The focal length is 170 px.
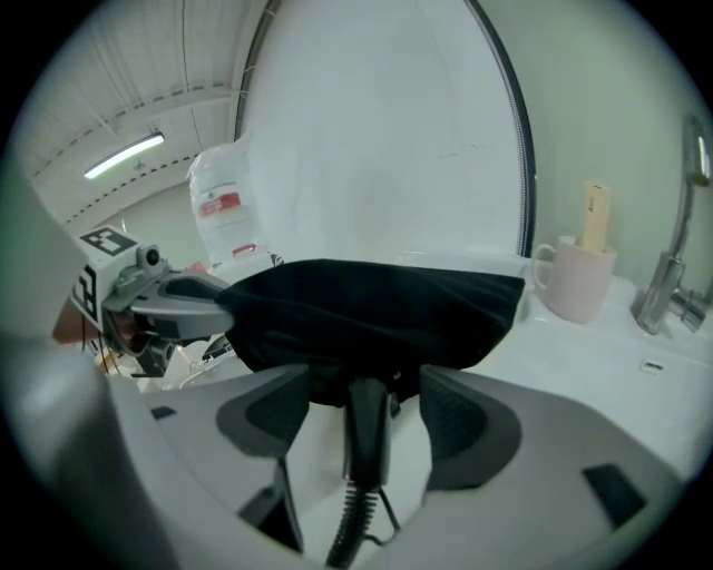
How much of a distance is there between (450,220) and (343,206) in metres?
0.387

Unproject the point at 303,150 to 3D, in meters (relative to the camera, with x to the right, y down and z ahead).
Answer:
(-0.260, -0.610, 0.642)

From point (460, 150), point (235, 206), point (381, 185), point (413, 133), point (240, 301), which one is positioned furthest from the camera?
point (235, 206)

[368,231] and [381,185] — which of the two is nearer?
[381,185]

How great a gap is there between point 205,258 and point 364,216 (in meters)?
0.682

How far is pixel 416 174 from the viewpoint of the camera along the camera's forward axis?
0.326 m

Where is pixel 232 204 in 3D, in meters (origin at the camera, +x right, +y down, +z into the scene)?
(-0.510, -0.313, 0.544)

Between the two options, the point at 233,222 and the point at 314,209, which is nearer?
the point at 233,222

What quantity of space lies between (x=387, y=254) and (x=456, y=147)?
324mm

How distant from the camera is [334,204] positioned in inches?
24.13

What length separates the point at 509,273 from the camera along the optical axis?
0.748 ft

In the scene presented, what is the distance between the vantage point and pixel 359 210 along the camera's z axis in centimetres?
51.8

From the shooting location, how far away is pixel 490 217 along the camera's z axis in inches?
9.75

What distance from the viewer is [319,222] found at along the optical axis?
761mm

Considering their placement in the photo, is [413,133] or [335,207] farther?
[335,207]

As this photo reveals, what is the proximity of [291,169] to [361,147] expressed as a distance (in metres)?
0.608

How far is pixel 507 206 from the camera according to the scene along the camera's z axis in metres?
0.217

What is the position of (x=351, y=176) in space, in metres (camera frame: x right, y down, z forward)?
(-0.026, -0.337, 0.483)

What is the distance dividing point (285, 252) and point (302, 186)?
0.681 meters

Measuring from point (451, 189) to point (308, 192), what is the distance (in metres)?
0.679

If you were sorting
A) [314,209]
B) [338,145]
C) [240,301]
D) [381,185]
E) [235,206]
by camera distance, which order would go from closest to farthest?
[240,301] → [381,185] → [338,145] → [235,206] → [314,209]

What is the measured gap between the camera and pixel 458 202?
283 mm

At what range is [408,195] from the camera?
365mm
